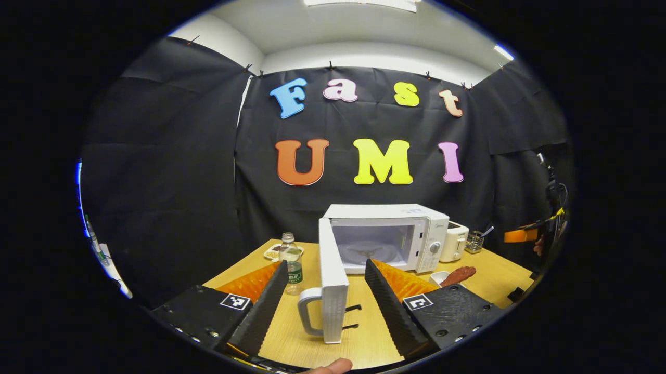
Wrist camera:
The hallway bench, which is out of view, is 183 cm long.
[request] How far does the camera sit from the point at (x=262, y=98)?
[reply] About 0.876m
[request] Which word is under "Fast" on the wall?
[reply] UMI
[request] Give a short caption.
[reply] Gripper facing a microwave on a table
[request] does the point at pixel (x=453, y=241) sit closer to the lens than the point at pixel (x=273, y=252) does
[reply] Yes
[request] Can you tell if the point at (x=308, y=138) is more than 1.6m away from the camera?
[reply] No
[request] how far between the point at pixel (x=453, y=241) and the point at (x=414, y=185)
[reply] About 0.458m
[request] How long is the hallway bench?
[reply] 183 cm
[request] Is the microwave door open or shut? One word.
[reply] Open
